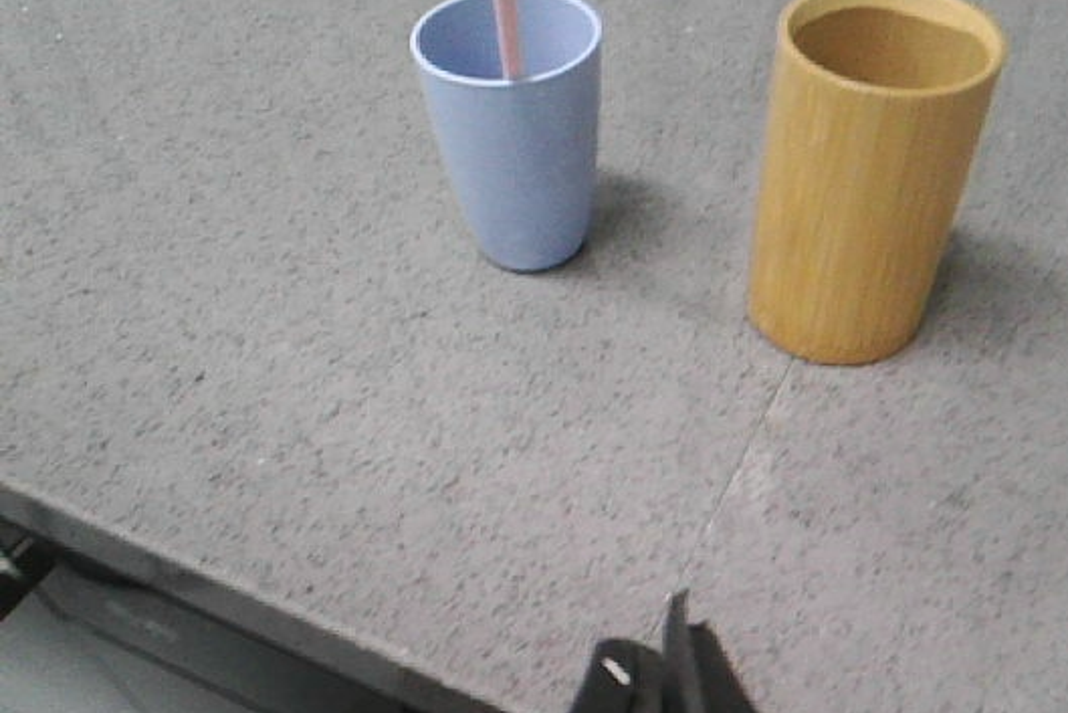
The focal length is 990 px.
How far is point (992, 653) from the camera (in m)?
0.349
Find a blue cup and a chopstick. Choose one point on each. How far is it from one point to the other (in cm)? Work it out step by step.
Blue cup: at (509, 126), depth ≈ 40.4 cm
Chopstick: at (507, 27), depth ≈ 38.7 cm
Offset across the image ≈ 3.3 cm
Depth offset = 40.4 - 38.7 = 1.7 cm
Total distance = √(offset across the image² + depth offset²) = √(3.3² + 1.7²) = 3.7 cm
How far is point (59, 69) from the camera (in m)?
0.601
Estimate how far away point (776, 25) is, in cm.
63.1
